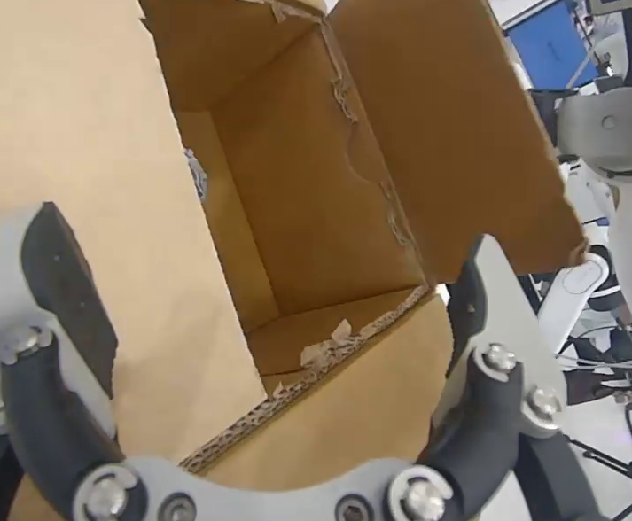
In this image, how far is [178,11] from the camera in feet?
0.773

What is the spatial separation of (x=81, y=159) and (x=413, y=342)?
0.219 metres

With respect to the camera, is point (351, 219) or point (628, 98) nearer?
point (628, 98)

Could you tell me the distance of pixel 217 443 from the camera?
160 millimetres

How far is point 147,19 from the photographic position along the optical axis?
0.231m

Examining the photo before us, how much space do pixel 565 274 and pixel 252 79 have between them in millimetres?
1860

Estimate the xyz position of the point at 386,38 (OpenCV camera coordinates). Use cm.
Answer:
(5.2, -16.2, 30.1)

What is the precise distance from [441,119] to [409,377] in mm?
172

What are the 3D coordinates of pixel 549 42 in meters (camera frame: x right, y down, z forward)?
(3.469, -3.242, 6.291)

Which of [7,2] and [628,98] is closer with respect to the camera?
[7,2]

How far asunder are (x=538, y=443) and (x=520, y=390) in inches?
0.40

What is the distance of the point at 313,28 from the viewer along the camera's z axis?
0.323 m

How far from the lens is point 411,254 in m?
0.326

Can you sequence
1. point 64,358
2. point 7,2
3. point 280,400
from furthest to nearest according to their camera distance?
1. point 280,400
2. point 7,2
3. point 64,358

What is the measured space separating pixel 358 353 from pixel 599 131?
20.2cm

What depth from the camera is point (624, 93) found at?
0.254m

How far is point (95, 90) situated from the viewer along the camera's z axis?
0.488 feet

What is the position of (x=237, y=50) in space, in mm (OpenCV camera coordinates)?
(-60, -165, 312)

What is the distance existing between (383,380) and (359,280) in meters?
0.123

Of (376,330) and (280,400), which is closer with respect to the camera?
(280,400)

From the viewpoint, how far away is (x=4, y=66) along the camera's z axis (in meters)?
0.123

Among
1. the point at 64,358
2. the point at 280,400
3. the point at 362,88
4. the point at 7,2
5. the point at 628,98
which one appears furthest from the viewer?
the point at 362,88

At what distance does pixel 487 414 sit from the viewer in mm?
78
